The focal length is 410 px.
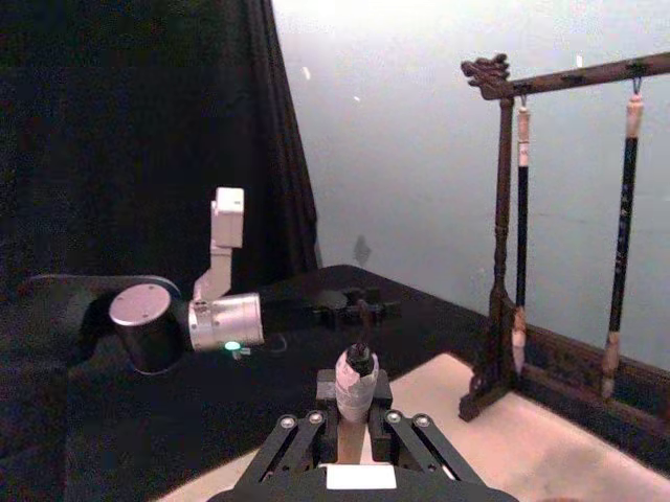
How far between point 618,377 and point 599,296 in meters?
0.18

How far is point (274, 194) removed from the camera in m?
1.07

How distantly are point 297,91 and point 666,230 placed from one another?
31.52 inches

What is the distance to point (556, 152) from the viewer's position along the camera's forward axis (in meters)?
0.51

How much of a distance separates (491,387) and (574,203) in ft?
0.81

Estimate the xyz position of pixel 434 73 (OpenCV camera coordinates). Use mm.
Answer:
(159, -275, 635)

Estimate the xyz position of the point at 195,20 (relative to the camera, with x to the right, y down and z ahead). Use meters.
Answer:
(-0.300, -0.507, 0.895)

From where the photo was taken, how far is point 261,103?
3.310ft

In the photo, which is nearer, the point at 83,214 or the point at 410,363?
the point at 410,363

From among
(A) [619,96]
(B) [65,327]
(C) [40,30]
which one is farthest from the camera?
(C) [40,30]

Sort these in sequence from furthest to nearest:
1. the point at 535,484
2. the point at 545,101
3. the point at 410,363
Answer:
the point at 410,363 → the point at 545,101 → the point at 535,484

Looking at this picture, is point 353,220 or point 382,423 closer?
point 382,423

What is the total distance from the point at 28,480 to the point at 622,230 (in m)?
0.99

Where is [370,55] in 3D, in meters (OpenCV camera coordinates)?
(0.068, -0.355, 0.745)

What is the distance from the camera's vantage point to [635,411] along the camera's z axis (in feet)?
1.14

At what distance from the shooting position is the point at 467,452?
1.337ft

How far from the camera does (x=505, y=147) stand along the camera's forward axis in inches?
15.11

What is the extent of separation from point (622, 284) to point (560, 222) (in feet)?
0.74

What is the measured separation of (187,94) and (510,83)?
757 millimetres

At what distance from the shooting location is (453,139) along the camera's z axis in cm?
63.7

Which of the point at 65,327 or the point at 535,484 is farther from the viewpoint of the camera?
the point at 65,327

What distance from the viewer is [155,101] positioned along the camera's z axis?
878 millimetres

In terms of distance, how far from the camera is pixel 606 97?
1.455 ft
